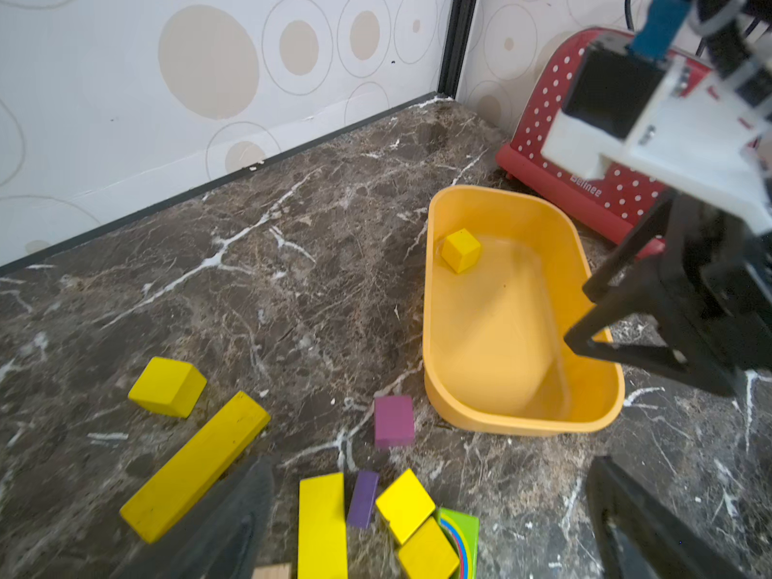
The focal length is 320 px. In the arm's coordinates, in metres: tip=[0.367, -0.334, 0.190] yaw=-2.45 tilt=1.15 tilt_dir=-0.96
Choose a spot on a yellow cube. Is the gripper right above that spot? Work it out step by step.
Yellow cube: at (171, 382)
Going straight down, the gripper lands at: (394, 523)
Gap right in the picture ≈ -0.166 m
Gap up in the picture ≈ 0.077 m
Picture right, in the arm's axes = (cos(yaw), sin(yaw)) = (cos(-2.45), sin(-2.45)) = (-0.770, -0.638)
Picture up, in the arm's axes = (-sin(yaw), cos(yaw)) = (0.638, -0.770)
Move = gap right * picture right + gap up * picture up = -0.166 * (-0.770, -0.638) + 0.077 * (0.638, -0.770) = (0.177, 0.047) m
Target = tip + move = (0.367, -0.334) + (0.177, 0.047) = (0.544, -0.287) m
Distance to move = sqrt(0.177^2 + 0.047^2) = 0.183 m
Lined up (within 0.02 m)? 0.183 >= 0.02, so no
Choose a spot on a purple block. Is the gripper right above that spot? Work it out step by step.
Purple block: at (367, 481)
Going straight down, the gripper lands at: (394, 523)
Gap right in the picture ≈ -0.020 m
Gap up in the picture ≈ 0.022 m
Picture right, in the arm's axes = (cos(yaw), sin(yaw)) = (cos(-2.45), sin(-2.45)) = (-0.770, -0.638)
Picture up, in the arm's axes = (-sin(yaw), cos(yaw)) = (0.638, -0.770)
Move = gap right * picture right + gap up * picture up = -0.020 * (-0.770, -0.638) + 0.022 * (0.638, -0.770) = (0.029, -0.004) m
Target = tip + move = (0.367, -0.334) + (0.029, -0.004) = (0.396, -0.338) m
Distance to move = sqrt(0.029^2 + (-0.004)^2) = 0.029 m
Lined up (within 0.02 m)? 0.029 >= 0.02, so no
